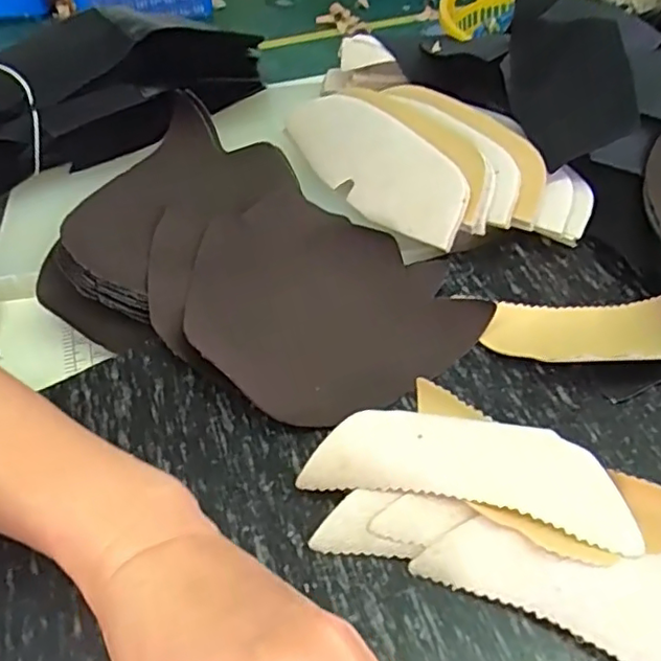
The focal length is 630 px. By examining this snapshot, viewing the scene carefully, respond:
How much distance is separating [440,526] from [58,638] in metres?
0.15

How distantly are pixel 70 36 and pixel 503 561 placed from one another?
0.42 metres

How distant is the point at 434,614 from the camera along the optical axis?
0.24 m

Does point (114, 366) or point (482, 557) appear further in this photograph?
point (114, 366)

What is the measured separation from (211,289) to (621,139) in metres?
0.27

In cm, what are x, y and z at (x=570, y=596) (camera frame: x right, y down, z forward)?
(9.0, 10.0, 23.6)

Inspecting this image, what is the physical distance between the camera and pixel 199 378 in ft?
1.06

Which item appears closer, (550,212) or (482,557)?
(482,557)

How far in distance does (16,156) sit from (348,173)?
0.21 metres

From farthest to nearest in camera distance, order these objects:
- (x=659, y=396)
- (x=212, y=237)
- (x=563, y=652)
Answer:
(x=212, y=237) > (x=659, y=396) > (x=563, y=652)

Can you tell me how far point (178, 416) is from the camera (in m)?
0.31

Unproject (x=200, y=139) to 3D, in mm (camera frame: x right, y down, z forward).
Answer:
(-89, -131, 431)

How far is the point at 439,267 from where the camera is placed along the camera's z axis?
1.209 ft

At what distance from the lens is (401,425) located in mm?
274

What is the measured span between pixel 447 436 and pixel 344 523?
57mm

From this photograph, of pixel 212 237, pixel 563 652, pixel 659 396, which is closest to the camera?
pixel 563 652

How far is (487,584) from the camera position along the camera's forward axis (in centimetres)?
24.5

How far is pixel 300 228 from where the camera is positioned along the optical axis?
1.261 feet

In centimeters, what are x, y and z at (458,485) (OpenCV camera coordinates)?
(5.3, 6.4, 26.1)

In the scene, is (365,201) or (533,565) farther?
(365,201)

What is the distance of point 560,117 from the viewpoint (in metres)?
0.42

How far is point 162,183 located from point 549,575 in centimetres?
32.6

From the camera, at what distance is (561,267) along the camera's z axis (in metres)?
0.38
